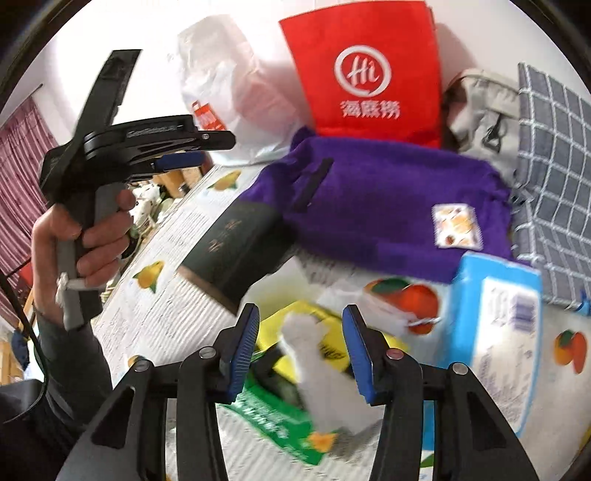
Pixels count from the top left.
From the camera's viewpoint, is the dark green box seen at 229,244 closer in than the surface at 137,247?
=> yes
Of the purple drawstring bag seen at 369,199 and the surface at 334,253, which one is farther from the camera?
=> the purple drawstring bag seen at 369,199
What's the z-distance of the surface at 238,296 from the camera?
=> 22.9 centimetres
How far away does the surface at 360,114 sit from the point where this was shot?
=> 31.4 centimetres
How far do you reckon the purple drawstring bag seen at 369,199 is from the surface at 403,306?
=> 15.7 centimetres
If I'm looking through this camera, how far away is the surface at 112,204?
=> 13.0 centimetres
In three-dimensional space, how far apart are the surface at 192,204 and the dark green box seen at 229,244?
=> 27.4 centimetres
Let me check the distance from the surface at 360,114 to the surface at 334,253.
=> 24.3 centimetres
